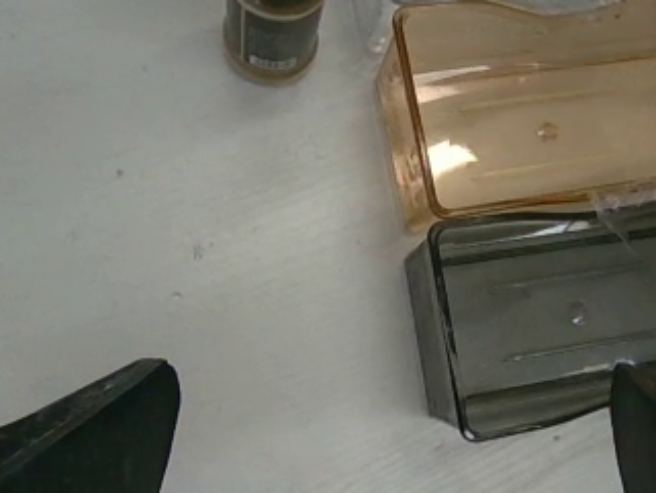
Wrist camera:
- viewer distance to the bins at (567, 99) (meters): 0.37
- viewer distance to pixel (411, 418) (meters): 0.34
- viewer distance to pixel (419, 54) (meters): 0.34
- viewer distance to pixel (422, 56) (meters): 0.34
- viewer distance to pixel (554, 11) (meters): 0.33
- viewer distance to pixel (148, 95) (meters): 0.35
